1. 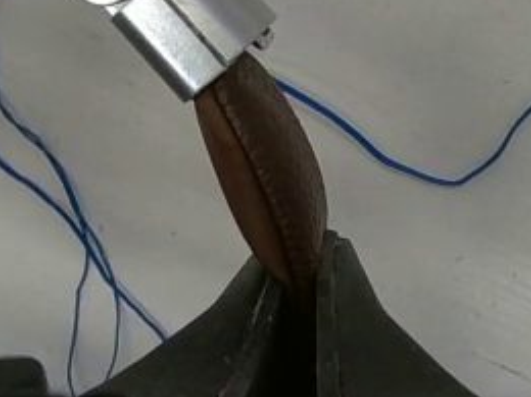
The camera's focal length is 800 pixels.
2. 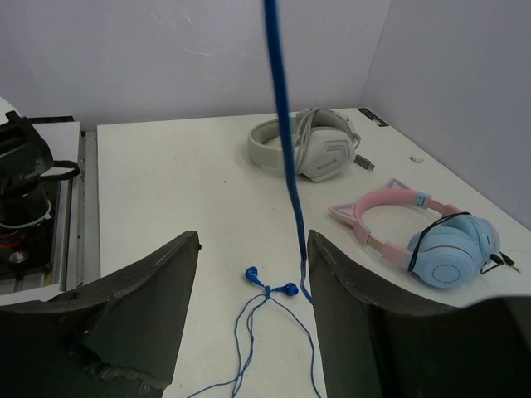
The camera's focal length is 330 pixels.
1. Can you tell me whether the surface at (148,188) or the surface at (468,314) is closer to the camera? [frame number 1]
surface at (468,314)
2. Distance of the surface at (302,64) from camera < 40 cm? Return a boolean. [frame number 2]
false
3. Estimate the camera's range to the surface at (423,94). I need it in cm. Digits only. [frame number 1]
26
